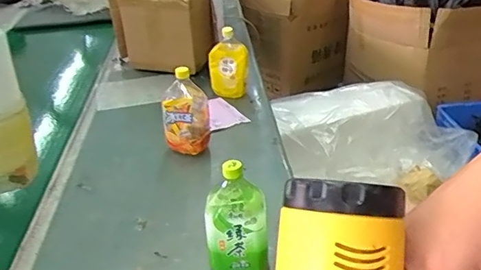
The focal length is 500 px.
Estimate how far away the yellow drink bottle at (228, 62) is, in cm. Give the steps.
Edge pixels: (228, 26), (228, 98)
True span: about 21.0 cm
Span in the image = 98 - 26 = 72 px
Distance from the camera = focal length * true span / span in the image = 500 * 21.0 / 72 = 145.8 cm
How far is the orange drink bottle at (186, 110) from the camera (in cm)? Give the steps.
Edge pixels: (181, 66), (190, 155)
True span: about 21.5 cm
Span in the image = sqrt((190 - 181)^2 + (155 - 66)^2) = 89 px
Distance from the camera = focal length * true span / span in the image = 500 * 21.5 / 89 = 120.8 cm
